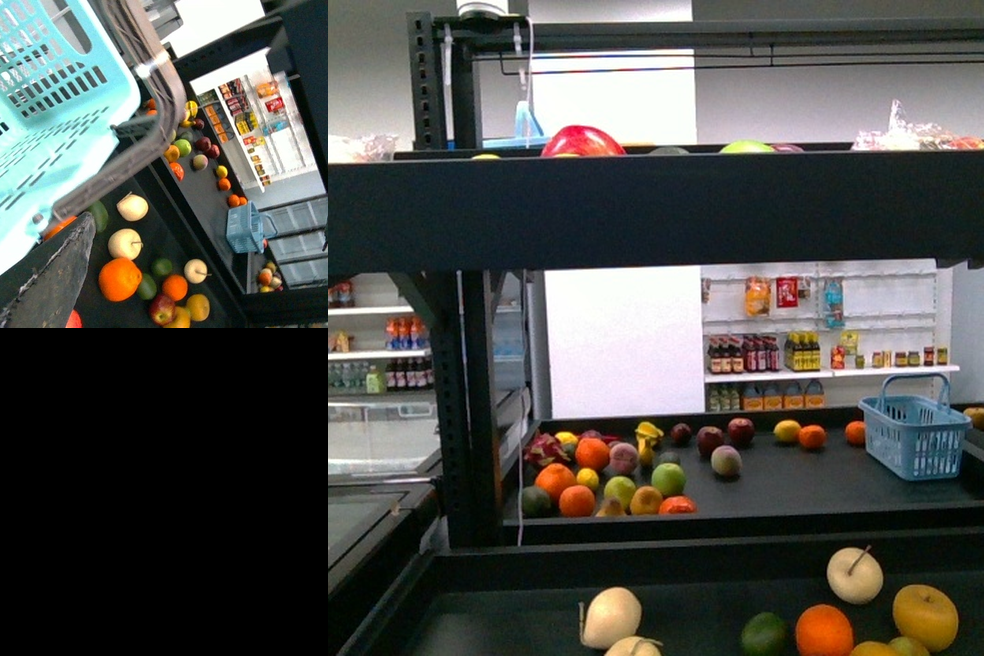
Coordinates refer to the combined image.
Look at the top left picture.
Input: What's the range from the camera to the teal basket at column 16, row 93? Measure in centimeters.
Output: 41.9
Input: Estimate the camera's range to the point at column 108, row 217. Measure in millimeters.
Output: 814
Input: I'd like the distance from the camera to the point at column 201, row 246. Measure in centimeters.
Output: 110.4
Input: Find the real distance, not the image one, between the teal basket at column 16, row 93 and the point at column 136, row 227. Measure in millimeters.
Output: 587
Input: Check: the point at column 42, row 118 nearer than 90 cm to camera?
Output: yes
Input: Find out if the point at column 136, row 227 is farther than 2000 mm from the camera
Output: no
